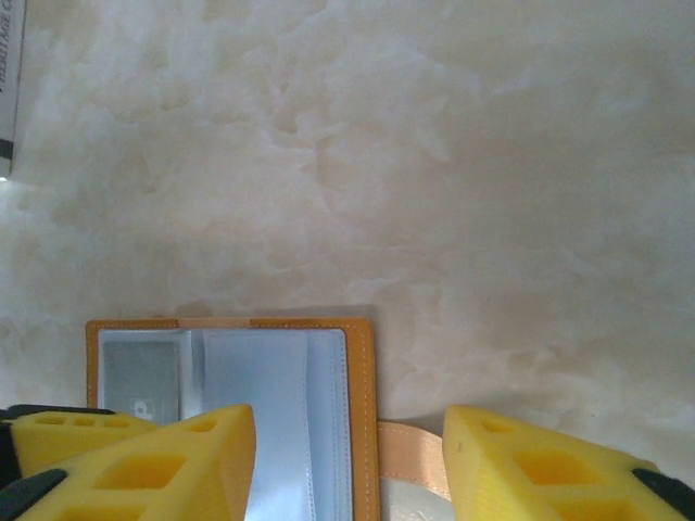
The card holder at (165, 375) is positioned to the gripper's left.
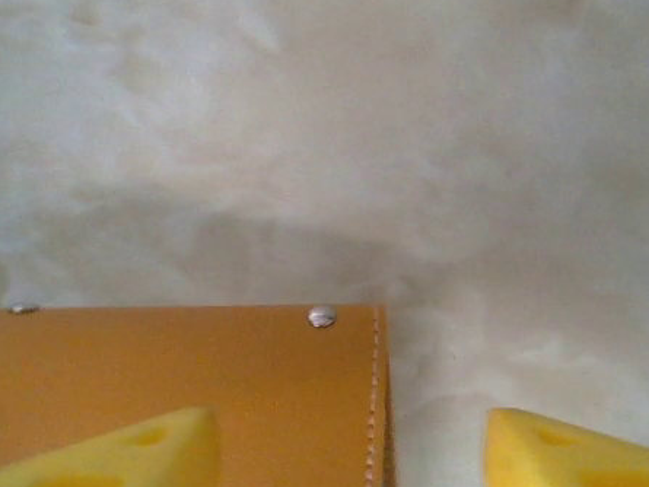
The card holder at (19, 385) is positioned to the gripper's left.
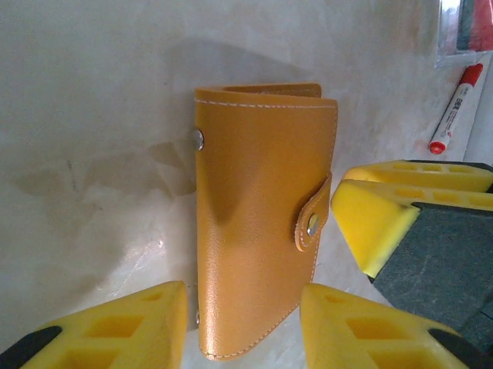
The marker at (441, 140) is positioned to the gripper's right.
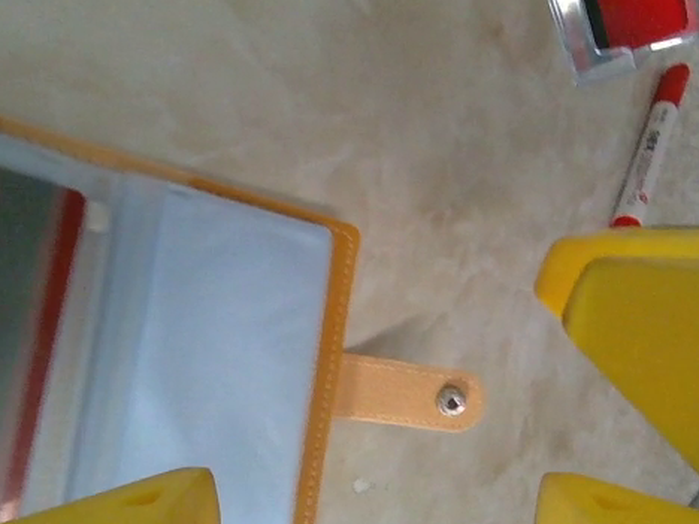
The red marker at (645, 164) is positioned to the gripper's right.
